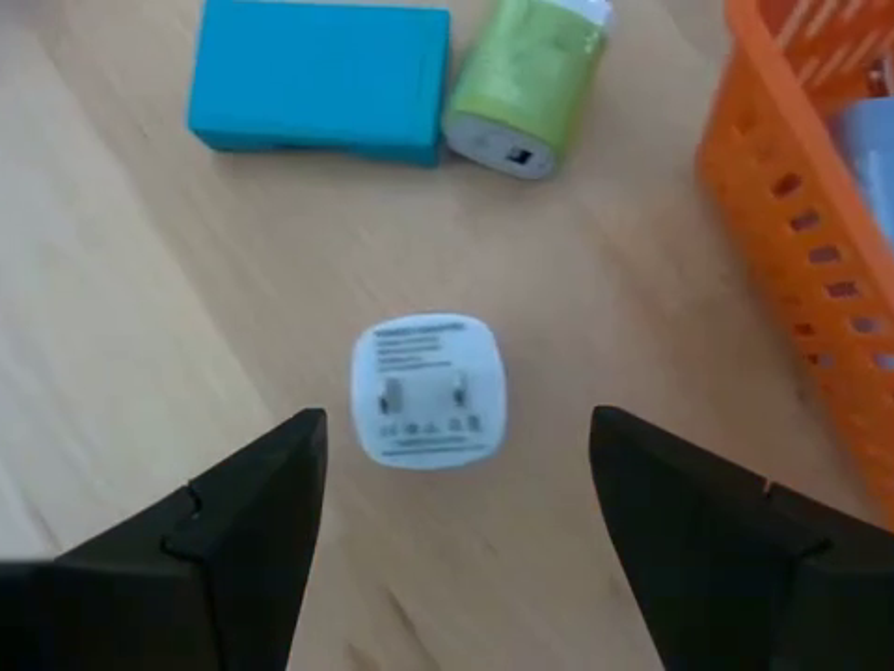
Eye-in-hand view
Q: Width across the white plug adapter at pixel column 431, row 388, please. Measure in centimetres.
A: 3.0
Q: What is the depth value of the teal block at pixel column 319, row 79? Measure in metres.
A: 0.145
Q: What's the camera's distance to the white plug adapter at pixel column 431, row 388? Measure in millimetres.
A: 117
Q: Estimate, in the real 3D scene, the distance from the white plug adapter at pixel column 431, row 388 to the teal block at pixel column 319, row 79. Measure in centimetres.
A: 8.1
